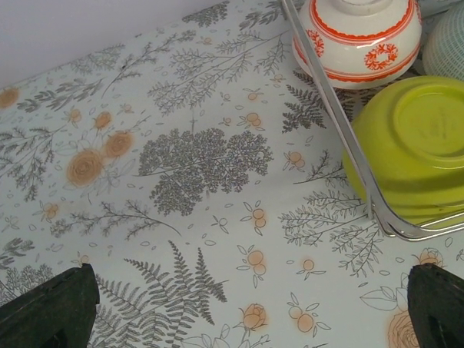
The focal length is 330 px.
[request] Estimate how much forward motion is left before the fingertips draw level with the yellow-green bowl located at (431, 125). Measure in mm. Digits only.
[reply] 132
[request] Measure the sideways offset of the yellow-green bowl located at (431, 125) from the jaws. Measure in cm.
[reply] 11.6 to the right
